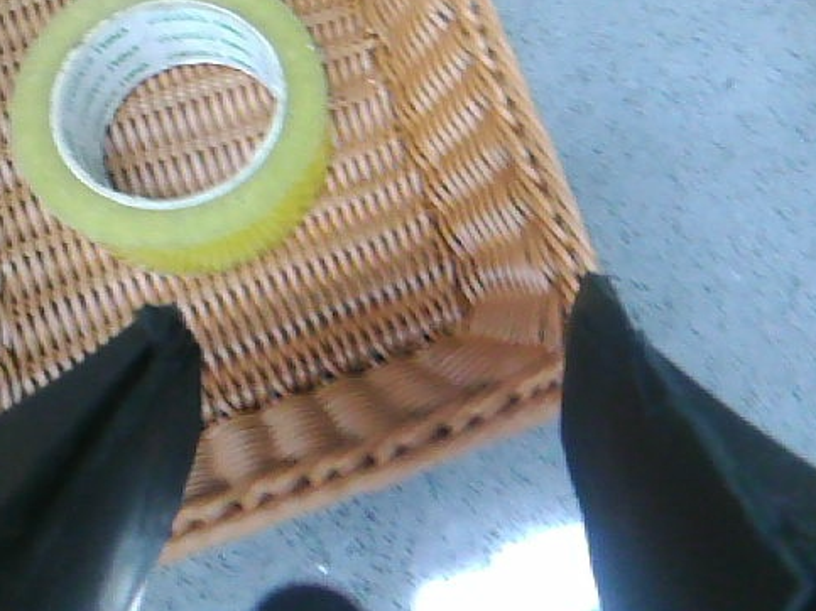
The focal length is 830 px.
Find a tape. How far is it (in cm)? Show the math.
Position in the image: (156, 19)
Edge pixels: (10, 118), (328, 118)
Span in the image = 328 - 10 = 318 px
Actual span ≈ 11.1 cm
Distance from the camera = focal length · actual span / span in the image = 830 · 11.1 / 318 = 29.0 cm
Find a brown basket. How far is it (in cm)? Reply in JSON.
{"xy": [389, 341], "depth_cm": 32.1}
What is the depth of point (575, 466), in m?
0.111
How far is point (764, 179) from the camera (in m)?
0.360
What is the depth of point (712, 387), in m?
0.332
